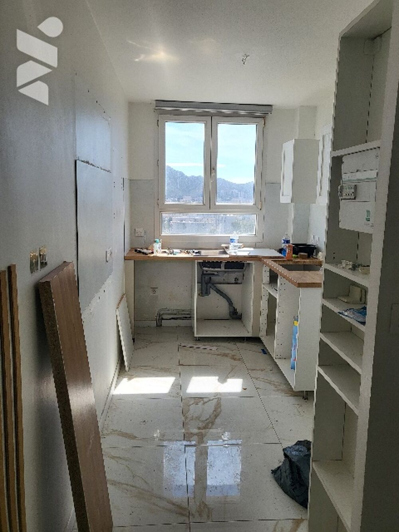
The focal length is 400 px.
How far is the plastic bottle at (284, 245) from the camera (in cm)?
415.4
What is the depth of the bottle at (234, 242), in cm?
430.4
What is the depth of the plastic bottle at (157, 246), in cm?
409.6
